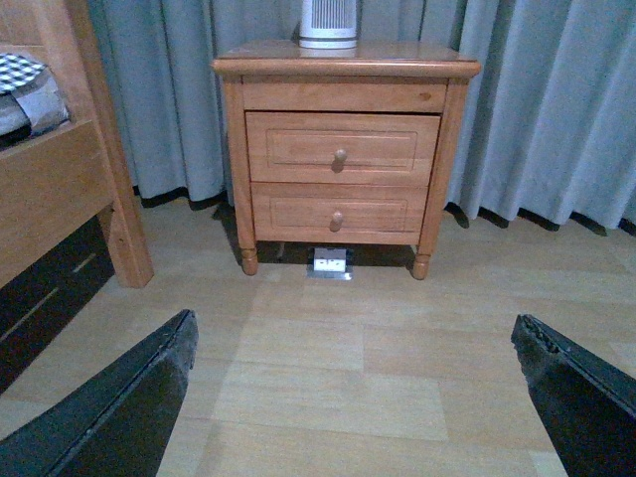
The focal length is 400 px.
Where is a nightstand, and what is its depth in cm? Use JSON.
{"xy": [269, 64], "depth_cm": 69.3}
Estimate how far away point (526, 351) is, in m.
0.096
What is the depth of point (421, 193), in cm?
81.8
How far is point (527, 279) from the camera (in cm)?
97.2
